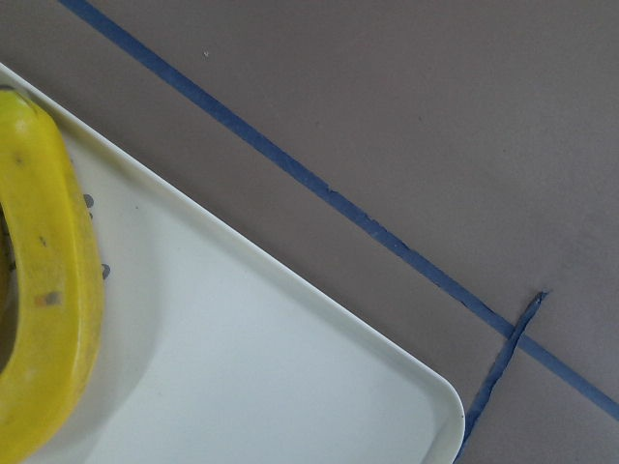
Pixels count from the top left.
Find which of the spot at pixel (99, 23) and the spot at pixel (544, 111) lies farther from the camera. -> spot at pixel (544, 111)
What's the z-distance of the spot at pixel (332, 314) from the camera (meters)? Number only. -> 0.274
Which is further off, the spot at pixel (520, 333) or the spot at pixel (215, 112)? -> spot at pixel (520, 333)
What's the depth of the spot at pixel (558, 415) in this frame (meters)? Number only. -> 0.315
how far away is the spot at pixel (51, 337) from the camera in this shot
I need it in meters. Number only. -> 0.209
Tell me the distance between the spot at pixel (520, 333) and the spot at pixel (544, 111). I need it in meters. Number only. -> 0.162
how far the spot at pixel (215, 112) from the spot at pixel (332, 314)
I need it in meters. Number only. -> 0.140
